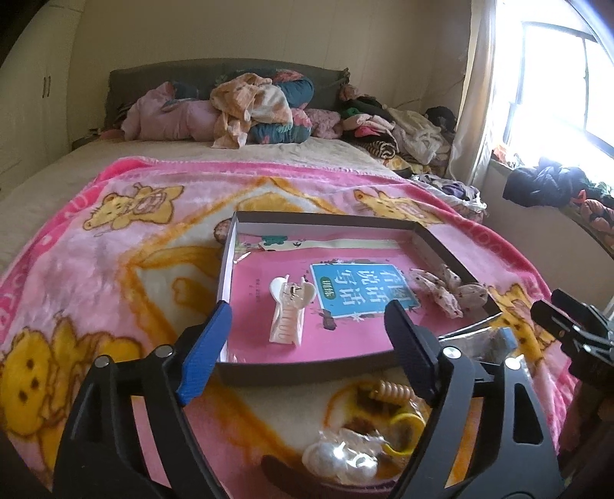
In terms of distance from the camera, by what margin does pixel (216, 223) exceed the gold spiral hair coil located at (392, 392), in inches? Use a full sentence.

The depth gap between the gold spiral hair coil located at (392, 392) and the farther pixel (216, 223) is 8.0 inches.

Camera-to-shallow grey cardboard box located at (303, 370) range, in inches? Use a full sentence.

The camera is separated from the shallow grey cardboard box located at (303, 370) by 5.8 inches.

Straight-line distance, the shallow grey cardboard box located at (303, 370) to the gold spiral hair coil located at (392, 392), in inches? Use a full sentence.

Between the shallow grey cardboard box located at (303, 370) and the gold spiral hair coil located at (392, 392), the distance is 2.9 inches.

camera to pixel (217, 228) distance pls
In inches, please. Use a full sentence.

From where the picture was taken, pixel (217, 228) is about 13.4 inches away.

distance camera pixel (167, 95)
In inches, please. Use a full sentence.

The camera is separated from pixel (167, 95) by 50.4 inches.

Tell me the distance from the camera to pixel (246, 329). In inches, please. Use a full sentence.

The camera depth at pixel (246, 329) is 8.0 inches.

Answer this for the image: pixel (115, 184) closer to the camera than pixel (296, 266)? Write 1 for yes and 0 for no.

0

